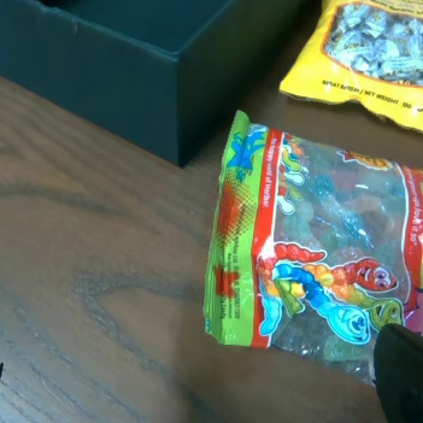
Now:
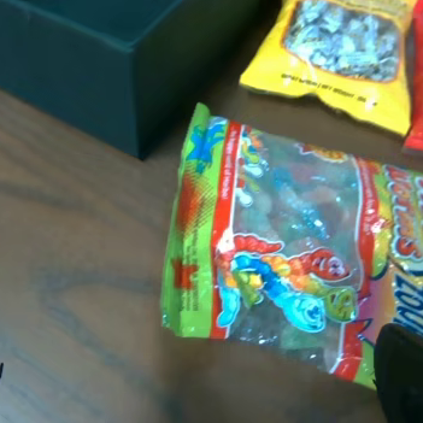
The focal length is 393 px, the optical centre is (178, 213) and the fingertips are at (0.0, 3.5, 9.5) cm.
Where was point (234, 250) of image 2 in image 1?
[275, 258]
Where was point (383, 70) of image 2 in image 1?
out of view
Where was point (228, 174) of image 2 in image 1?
[269, 181]
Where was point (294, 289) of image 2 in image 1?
[337, 300]
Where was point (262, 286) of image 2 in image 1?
[304, 295]
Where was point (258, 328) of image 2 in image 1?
[300, 338]
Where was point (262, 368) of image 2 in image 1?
[303, 379]
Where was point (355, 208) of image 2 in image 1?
[401, 217]
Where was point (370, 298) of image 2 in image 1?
[418, 310]
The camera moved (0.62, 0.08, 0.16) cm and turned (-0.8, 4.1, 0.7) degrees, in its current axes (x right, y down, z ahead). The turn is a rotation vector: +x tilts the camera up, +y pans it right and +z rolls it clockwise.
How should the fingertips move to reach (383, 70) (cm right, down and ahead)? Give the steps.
In image 1: out of view, so can't triangulate
Depth ≈ 25.5 cm
Right of the camera ≈ 13.5 cm
Down from the camera ≈ -9.4 cm
Offset = (right, down, depth) − fingertips = (13.5, -9.4, 25.5) − (0.0, 3.5, 9.5) = (13.5, -12.9, 16.0) cm
Is that point where the fingertips would close? no
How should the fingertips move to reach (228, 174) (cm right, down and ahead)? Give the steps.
In image 1: (269, 181)
Lens distortion: small
Corrected for the turn = (269, 181) rotated by (0.8, -4.1, -0.7) degrees = (239, 175)
Shift in x = 239 − 228 = 11 px
Pixels from centre = 239 − 178 = 61 px
Depth = (focal length × move right − pixels from centre × move ahead) / shift = (393 × 0.62 − 61 × 0.16) / 11 = (243.66 − 9.76) / 11 = 233.9 / 11 = 21.3 cm
Right of the camera = (x − centre x) × depth / focal length = (228 − 178) × 21.3 / 393 = 2.7 cm
Down from the camera = (y − centre y) × depth / focal length = (174 − 213) × 21.3 / 393 = -2.1 cm
Offset = (right, down, depth) − fingertips = (2.7, -2.1, 21.3) − (0.0, 3.5, 9.5) = (2.7, -5.6, 11.8) cm
Is that point where the fingertips would close? no
